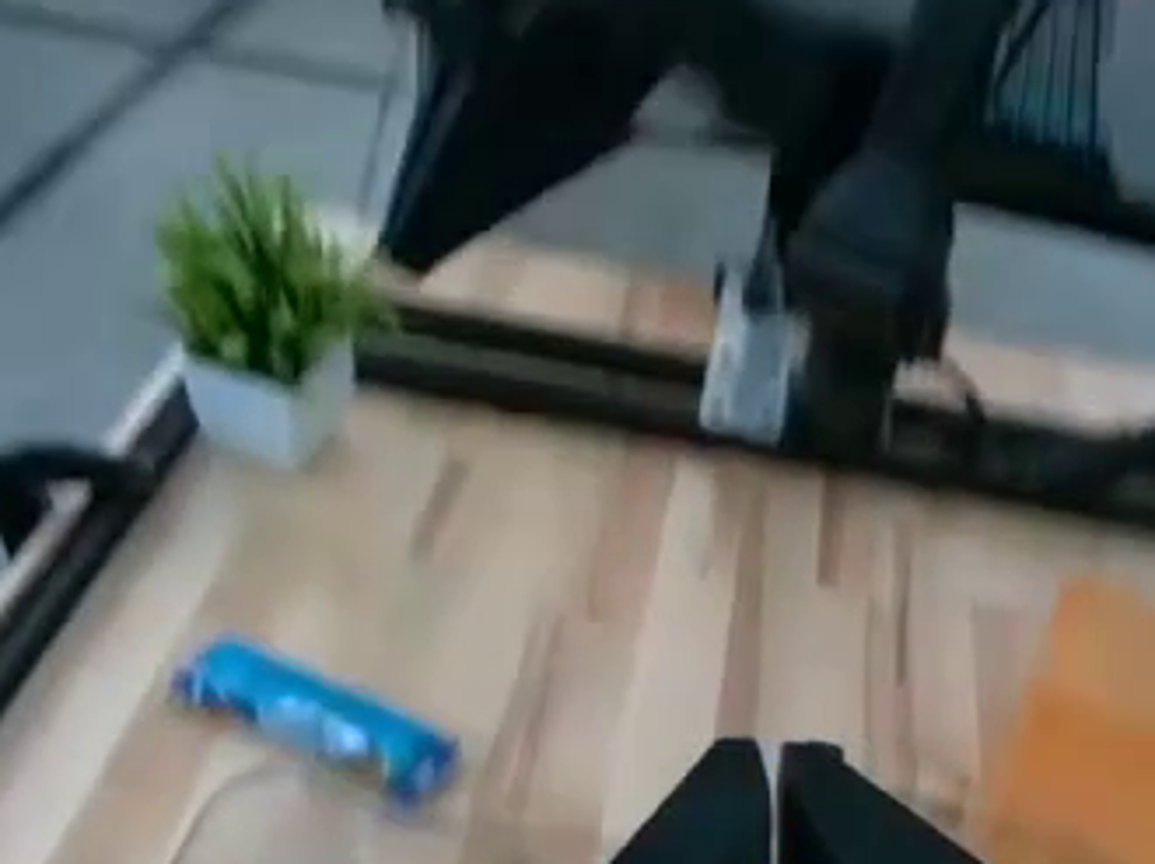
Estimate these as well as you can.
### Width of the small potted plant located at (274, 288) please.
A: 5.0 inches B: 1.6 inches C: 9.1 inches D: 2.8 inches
A: 5.0 inches

